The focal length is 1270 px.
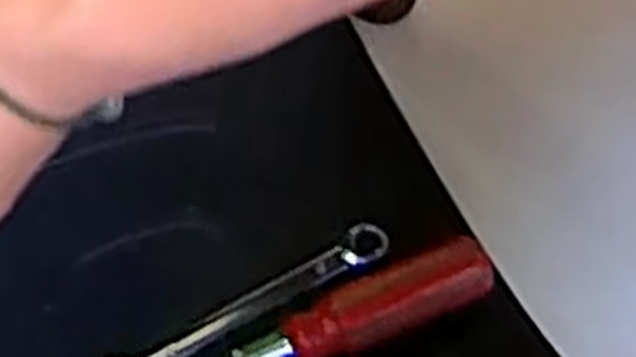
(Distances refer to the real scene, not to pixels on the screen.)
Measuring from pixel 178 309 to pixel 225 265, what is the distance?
0.027 m

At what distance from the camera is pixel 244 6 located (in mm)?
223

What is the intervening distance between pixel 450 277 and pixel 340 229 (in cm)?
5.6

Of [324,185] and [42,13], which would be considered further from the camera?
[324,185]

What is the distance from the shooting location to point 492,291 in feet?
1.662

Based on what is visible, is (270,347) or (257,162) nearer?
(270,347)

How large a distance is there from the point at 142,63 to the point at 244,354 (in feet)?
0.847

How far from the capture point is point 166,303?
1.683 feet

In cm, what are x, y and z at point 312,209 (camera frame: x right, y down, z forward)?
(-0.2, 1.3, 53.0)

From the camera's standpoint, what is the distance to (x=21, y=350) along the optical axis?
0.499 m

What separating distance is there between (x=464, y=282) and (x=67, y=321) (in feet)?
0.521

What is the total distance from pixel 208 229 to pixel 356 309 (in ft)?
0.264

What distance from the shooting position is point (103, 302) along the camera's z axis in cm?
51.3

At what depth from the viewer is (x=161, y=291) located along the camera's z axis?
1.692 feet

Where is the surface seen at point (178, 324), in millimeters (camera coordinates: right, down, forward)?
(-56, 59, 508)

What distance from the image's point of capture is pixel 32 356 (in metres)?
0.497

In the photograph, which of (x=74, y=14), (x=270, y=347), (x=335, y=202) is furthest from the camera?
(x=335, y=202)

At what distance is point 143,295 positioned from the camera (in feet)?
1.692

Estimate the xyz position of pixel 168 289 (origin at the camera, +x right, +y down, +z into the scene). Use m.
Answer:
(-0.061, 0.045, 0.517)

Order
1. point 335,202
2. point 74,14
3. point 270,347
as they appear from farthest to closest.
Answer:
1. point 335,202
2. point 270,347
3. point 74,14

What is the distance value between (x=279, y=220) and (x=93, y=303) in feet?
0.275

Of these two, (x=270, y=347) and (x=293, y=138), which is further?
(x=293, y=138)

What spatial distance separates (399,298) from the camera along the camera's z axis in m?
0.491
